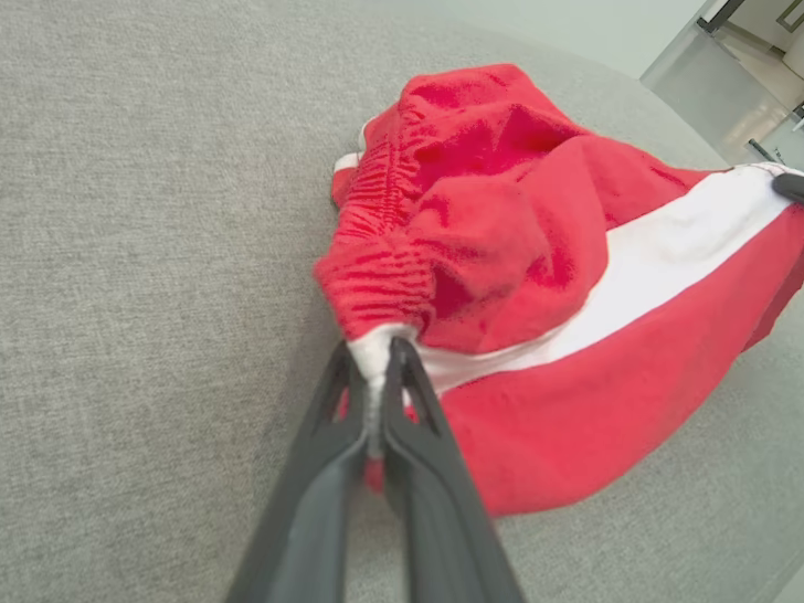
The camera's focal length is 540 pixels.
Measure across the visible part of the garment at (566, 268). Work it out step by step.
Real size ≈ 17.2 cm
Endpoints: (398, 100), (700, 402)
Apparent size = √((700 - 398)² + (402 - 100)²) = 427 px
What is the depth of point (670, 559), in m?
0.224
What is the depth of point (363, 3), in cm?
38.1
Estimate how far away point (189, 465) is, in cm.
15.1
